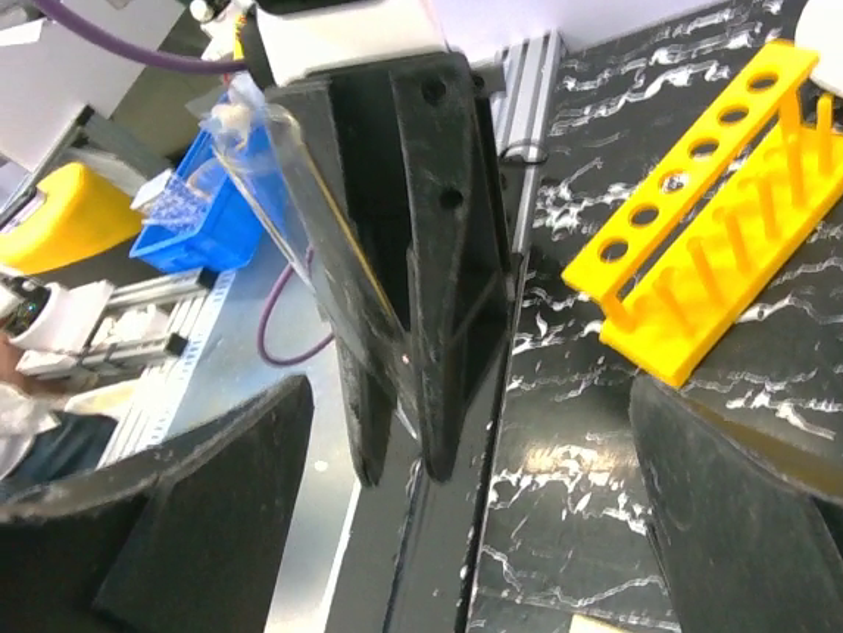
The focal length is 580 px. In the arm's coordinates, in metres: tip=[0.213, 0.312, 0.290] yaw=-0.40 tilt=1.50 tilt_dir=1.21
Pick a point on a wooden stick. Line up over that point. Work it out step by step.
Wooden stick: at (586, 630)
Where the gripper would land: (691, 576)
Error right in the picture ≈ -0.068 m
Error up in the picture ≈ -0.027 m
Picture right, in the arm's axes = (cos(yaw), sin(yaw)) = (cos(-0.40), sin(-0.40)) = (0.921, -0.389)
Picture up, in the arm's axes = (-sin(yaw), cos(yaw)) = (0.389, 0.921)
Move = error right × picture right + error up × picture up = -0.068 × (0.921, -0.389) + (-0.027) × (0.389, 0.921) = (-0.073, 0.002) m
Target = tip + move = (0.213, 0.312) + (-0.073, 0.002) = (0.140, 0.314) m
Distance to move = √((-0.073)² + 0.002²) = 0.073 m
Lined up before moving (within 0.02 m)? 0.073 ≥ 0.02, so no
